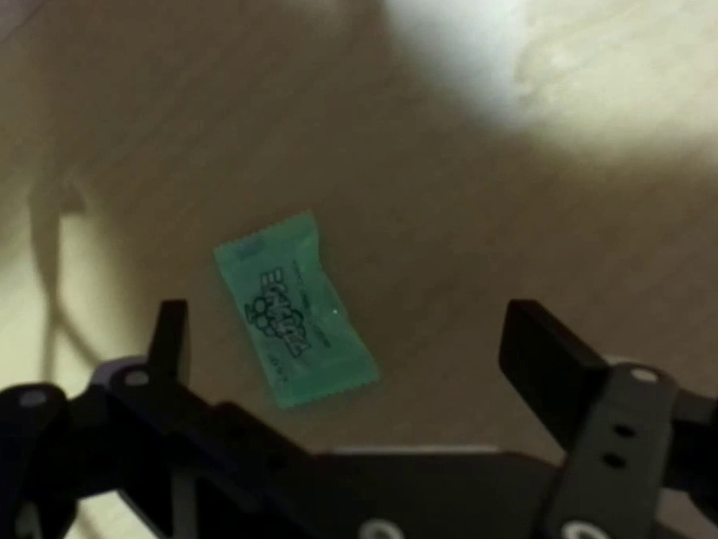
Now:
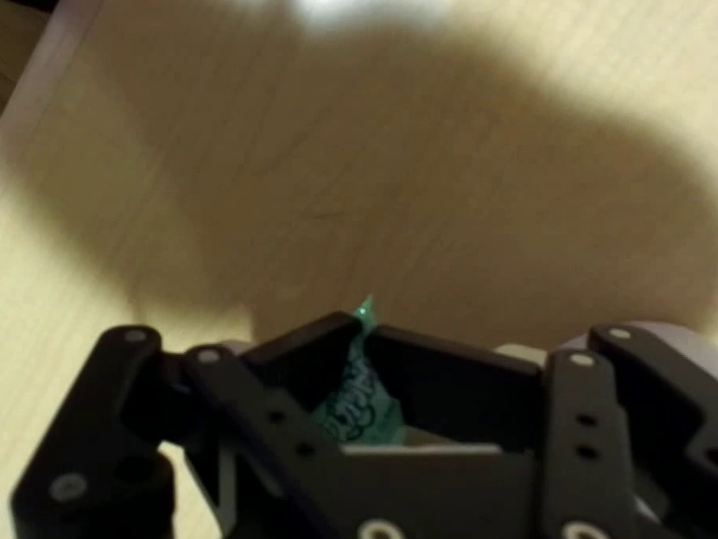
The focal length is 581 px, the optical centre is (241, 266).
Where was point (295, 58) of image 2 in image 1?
[277, 130]
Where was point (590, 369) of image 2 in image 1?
on the gripper
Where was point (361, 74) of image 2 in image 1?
[355, 183]
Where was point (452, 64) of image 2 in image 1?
[484, 214]
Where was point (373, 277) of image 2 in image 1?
hidden
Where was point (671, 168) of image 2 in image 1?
out of view
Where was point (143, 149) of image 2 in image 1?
[49, 177]
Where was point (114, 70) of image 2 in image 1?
[51, 66]
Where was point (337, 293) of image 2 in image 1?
hidden
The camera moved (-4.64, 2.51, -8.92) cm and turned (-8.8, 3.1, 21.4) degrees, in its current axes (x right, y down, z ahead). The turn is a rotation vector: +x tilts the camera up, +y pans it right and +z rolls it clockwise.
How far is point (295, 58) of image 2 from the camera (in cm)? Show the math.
In image 1: (277, 130)
Lens distortion: small
Corrected for the turn = (277, 130) rotated by (8.8, -3.1, -21.4) degrees = (175, 35)
Parallax in x = 175 - 295 = -120 px
Pixels from centre = 175 - 241 = -66 px
Depth = (focal length · move right - pixels from centre · move ahead) / parallax = (581 · (-4.64) - (-66) · (-8.92)) / (-120) = (-2695.84 - 588.72) / (-120) = -3284.56 / (-120) = 27.4 cm
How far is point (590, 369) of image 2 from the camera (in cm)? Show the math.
In image 1: it moves with the camera, so can't triangulate
Depth by eye ≈ 11.1 cm
